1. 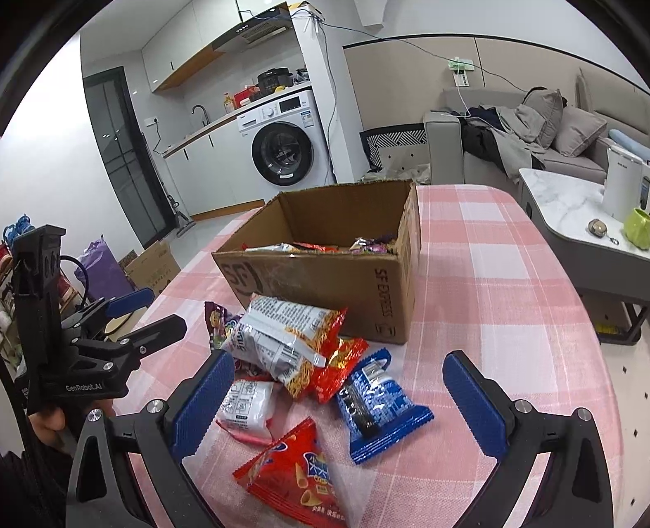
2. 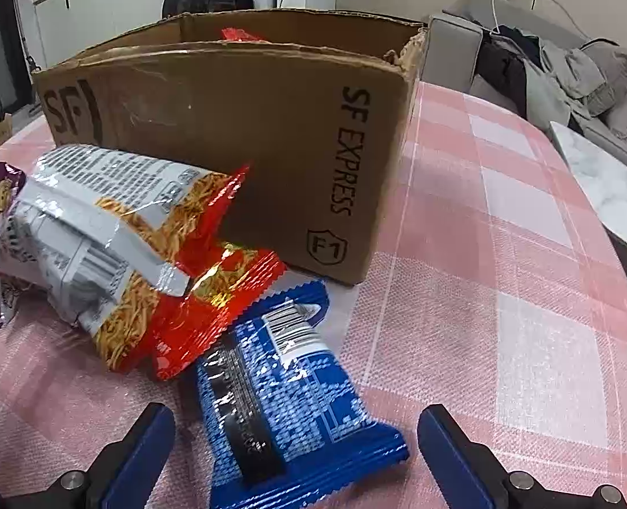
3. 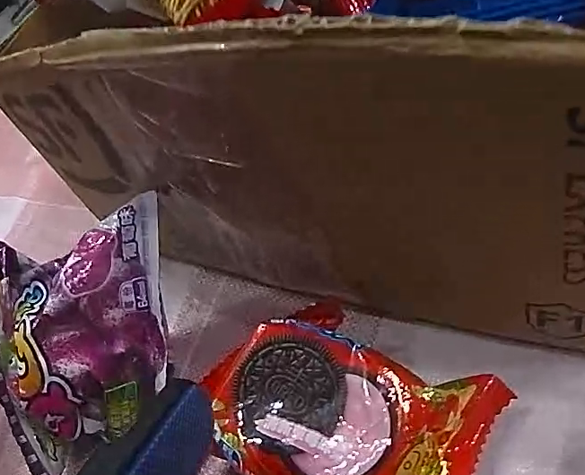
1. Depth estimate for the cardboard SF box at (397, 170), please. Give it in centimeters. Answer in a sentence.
The scene depth at the cardboard SF box at (397, 170) is 10 cm.
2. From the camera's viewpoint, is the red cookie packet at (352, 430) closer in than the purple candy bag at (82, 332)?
yes
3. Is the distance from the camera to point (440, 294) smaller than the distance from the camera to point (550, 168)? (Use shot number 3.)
no
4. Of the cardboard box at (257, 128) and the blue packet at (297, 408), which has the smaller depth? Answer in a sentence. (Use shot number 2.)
When the cardboard box at (257, 128) and the blue packet at (297, 408) are compared by distance to the camera, the closer is the blue packet.
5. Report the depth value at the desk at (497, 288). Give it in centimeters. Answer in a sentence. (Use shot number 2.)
From the lens, the desk at (497, 288) is about 17 cm away.
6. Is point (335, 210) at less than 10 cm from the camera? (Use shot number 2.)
no
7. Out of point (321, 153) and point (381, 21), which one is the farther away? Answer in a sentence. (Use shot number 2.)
Comparing point (381, 21) and point (321, 153), the more distant object is point (381, 21).
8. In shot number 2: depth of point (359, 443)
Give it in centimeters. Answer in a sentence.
From the lens, point (359, 443) is about 9 cm away.
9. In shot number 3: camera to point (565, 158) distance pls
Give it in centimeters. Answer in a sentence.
The depth of point (565, 158) is 8 cm.
